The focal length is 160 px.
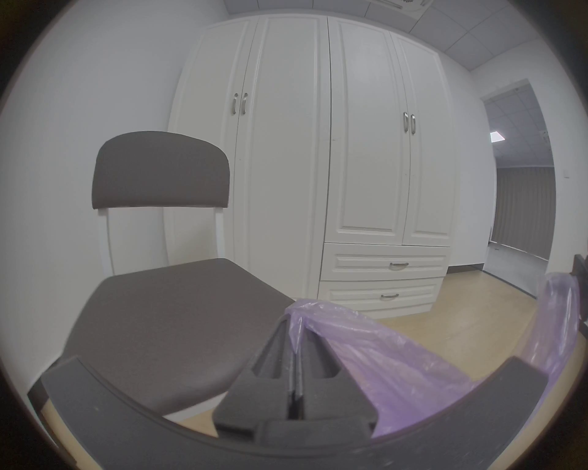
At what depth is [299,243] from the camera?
0.687 metres

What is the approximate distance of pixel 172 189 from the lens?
1.121 ft

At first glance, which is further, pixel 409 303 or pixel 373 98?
pixel 409 303

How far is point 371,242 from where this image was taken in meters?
0.679

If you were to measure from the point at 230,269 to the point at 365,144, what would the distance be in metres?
0.709

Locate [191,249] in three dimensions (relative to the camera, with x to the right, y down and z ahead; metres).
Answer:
(-0.500, 0.065, 0.694)

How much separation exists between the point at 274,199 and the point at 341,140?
14.95 inches

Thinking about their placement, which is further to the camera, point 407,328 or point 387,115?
point 407,328

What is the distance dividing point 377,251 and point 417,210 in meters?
0.294

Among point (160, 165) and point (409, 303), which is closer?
point (160, 165)

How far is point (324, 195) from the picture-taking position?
643 millimetres

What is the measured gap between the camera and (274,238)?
0.684m

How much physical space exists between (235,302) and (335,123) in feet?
2.402

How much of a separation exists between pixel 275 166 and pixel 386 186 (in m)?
0.496

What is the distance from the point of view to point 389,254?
27.01 inches

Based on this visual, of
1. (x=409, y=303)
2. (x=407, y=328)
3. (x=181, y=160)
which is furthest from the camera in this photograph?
(x=409, y=303)

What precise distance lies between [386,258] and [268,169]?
0.672 m

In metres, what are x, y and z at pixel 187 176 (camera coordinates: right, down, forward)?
(-0.288, -0.162, 0.366)

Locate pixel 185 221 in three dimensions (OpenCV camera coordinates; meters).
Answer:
(-0.515, -0.066, 0.667)

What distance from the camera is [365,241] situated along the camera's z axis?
0.678 meters

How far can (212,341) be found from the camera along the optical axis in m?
0.162

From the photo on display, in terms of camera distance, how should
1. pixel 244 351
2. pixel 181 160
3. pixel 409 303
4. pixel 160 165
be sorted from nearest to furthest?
pixel 244 351, pixel 160 165, pixel 181 160, pixel 409 303

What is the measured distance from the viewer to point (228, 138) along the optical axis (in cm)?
59.2
